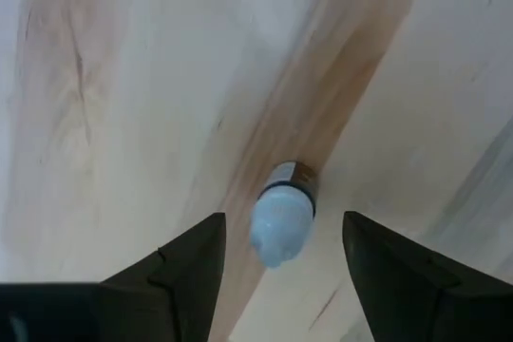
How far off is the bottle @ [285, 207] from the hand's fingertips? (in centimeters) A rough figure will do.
Roughly 3 cm.
